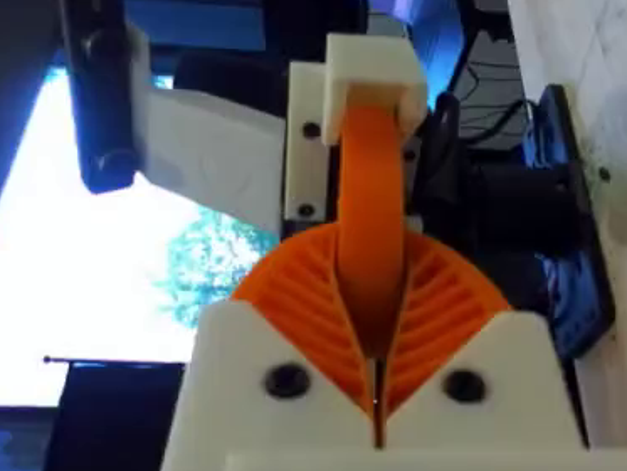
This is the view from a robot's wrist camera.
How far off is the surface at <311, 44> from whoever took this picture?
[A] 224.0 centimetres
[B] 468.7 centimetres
[A] 224.0 centimetres

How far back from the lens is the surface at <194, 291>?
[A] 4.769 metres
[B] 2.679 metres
[B] 2.679 metres

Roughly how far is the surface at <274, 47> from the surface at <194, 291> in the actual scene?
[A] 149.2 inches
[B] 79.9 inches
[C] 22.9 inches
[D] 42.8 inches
[D] 42.8 inches

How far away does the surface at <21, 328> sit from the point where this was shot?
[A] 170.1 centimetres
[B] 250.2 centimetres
[B] 250.2 centimetres

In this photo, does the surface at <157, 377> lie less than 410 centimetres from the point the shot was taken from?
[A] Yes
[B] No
[A] Yes

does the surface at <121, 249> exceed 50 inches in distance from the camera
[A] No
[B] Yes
[B] Yes

